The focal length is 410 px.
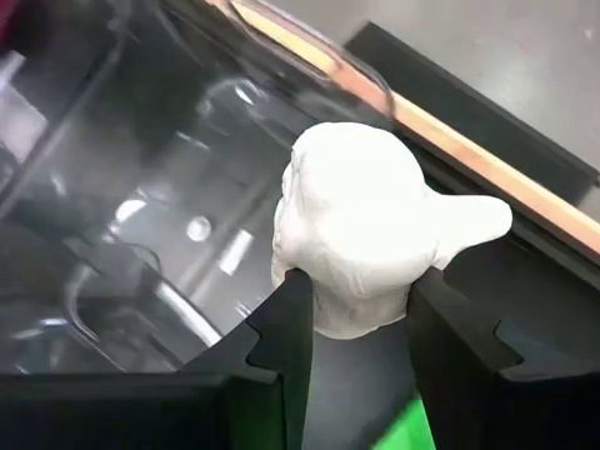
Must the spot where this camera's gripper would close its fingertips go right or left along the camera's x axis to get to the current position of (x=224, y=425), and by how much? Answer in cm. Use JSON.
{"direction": "left", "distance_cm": 2.5}

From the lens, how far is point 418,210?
0.099 m

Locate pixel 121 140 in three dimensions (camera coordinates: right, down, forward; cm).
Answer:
(-14.1, -6.7, 33.4)

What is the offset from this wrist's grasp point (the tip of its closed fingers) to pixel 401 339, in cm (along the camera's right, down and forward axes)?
(5.2, 6.0, 16.8)

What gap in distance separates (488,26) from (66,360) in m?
1.300

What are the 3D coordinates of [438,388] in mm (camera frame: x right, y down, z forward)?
(28, 33, 80)

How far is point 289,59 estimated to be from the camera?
29.6cm

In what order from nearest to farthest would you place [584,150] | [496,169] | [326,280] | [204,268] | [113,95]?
1. [326,280]
2. [496,169]
3. [204,268]
4. [113,95]
5. [584,150]

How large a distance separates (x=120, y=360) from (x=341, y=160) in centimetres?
27.8

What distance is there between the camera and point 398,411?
27.0 centimetres

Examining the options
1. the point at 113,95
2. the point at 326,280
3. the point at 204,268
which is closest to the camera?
the point at 326,280

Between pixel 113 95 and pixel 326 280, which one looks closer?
pixel 326 280

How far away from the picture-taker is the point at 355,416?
275 millimetres

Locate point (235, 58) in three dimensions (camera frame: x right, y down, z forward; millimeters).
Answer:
(-50, -131, 323)

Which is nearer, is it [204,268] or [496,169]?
[496,169]

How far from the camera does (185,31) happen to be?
0.338 m

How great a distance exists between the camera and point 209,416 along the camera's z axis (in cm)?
3.7

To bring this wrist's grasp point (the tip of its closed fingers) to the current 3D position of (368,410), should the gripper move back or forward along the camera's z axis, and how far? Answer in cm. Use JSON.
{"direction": "forward", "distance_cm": 16.6}

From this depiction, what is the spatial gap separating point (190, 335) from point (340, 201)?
239 millimetres

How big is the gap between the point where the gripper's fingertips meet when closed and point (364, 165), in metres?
0.034

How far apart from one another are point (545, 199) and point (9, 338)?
1.331ft

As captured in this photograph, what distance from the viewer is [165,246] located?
0.314 metres

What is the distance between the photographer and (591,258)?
251mm

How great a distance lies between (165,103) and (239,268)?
0.146 m

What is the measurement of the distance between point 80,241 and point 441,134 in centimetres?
28.3

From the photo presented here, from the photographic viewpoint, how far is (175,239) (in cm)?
31.4

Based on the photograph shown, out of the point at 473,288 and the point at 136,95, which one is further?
the point at 136,95
